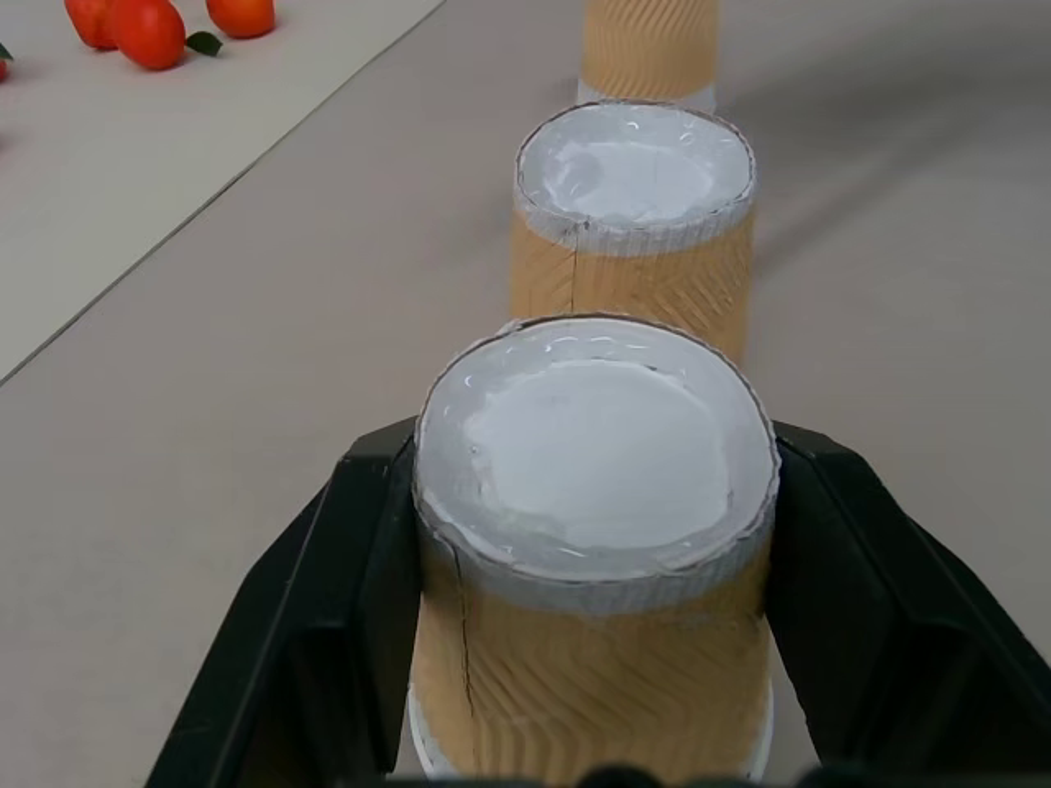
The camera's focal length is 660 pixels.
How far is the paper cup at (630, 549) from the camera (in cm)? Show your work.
Actual span ~ 4.0 cm
Opposite edges: (422, 548), (767, 551)
Span in the image = sqrt((767 - 422)**2 + (551 - 548)**2) = 345 px
Depth = focal length * actual span / span in the image = 660 * 4.0 / 345 = 7.7 cm
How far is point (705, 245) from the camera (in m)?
0.119
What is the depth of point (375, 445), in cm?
8.4
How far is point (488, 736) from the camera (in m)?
0.087
